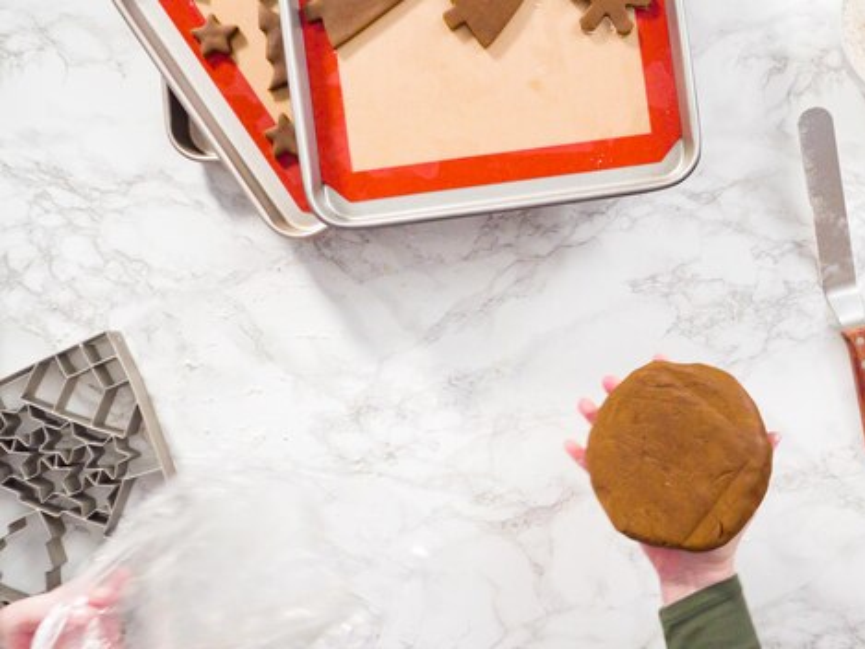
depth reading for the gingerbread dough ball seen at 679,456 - 99.6 centimetres.
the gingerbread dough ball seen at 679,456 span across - 14.2 centimetres.
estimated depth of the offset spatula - 115.4 centimetres.
